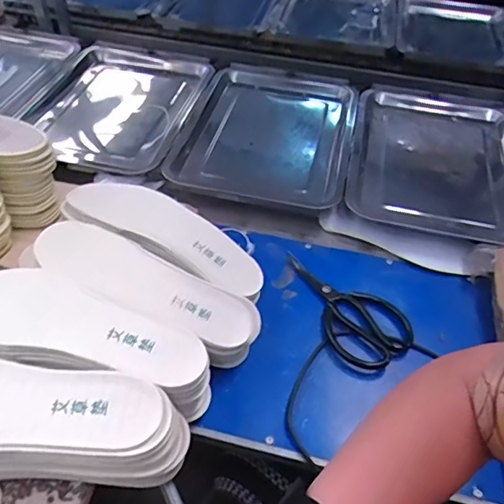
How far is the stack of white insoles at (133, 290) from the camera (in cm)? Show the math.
Edges: (38, 236), (250, 343)
Actual size ~ 26.7 cm
Size in the image = sqrt((250 - 38)**2 + (343 - 236)**2) = 237 px
Focal length ~ 490 px
Distance from the camera = focal length * actual size / size in the image = 490 * 26.7 / 237 = 55.2 cm
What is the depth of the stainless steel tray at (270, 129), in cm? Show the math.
Edges: (163, 161), (342, 195)
Actual size ~ 31.3 cm
Size in the image = sqrt((342 - 163)**2 + (195 - 161)**2) = 182 px
Distance from the camera = focal length * actual size / size in the image = 490 * 31.3 / 182 = 84.3 cm
